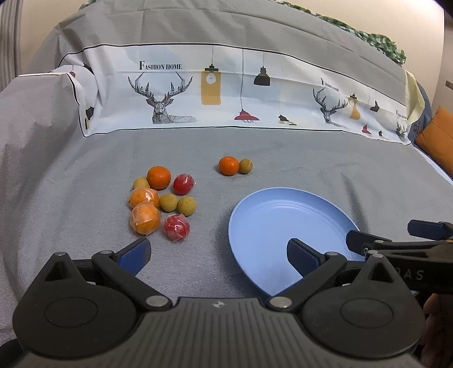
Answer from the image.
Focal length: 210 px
- Taking the blue plate at (x=271, y=216) as reference, does the red fruit at (x=177, y=226) lie to the right or left of it in the picture?
- Left
- Is the red fruit at (x=177, y=226) more than 1 cm in width?
- Yes
- which direction does the blue plate at (x=271, y=216) need to be dragged to reach the yellow-green fruit at (x=186, y=205), right or left?
- Left
